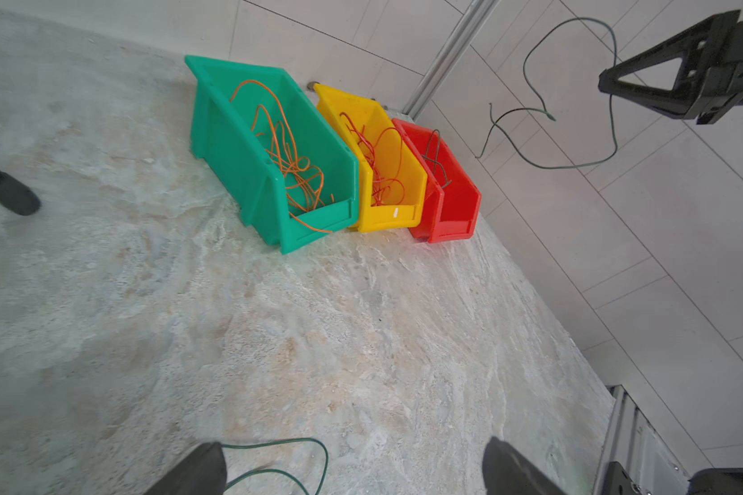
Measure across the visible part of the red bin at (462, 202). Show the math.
Actual span ≈ 18.3 cm
Edge pixels: (432, 131), (449, 240)
Span in pixels = √((449 - 432)² + (240 - 131)²) = 110 px
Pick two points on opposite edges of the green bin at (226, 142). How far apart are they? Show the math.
Actual span ≈ 12.8 cm
Edge pixels: (218, 177), (315, 108)
Span in pixels = √((315 - 218)² + (177 - 108)²) = 119 px
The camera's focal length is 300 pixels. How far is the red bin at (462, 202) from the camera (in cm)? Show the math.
Depth = focal length × actual span / span in pixels = 300 × 18.3 / 110 = 49.9 cm
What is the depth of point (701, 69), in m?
0.280
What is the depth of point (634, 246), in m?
0.528
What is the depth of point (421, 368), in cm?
34.0
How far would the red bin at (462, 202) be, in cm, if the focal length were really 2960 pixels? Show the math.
Depth = focal length × actual span / span in pixels = 2960 × 18.3 / 110 = 492.4 cm
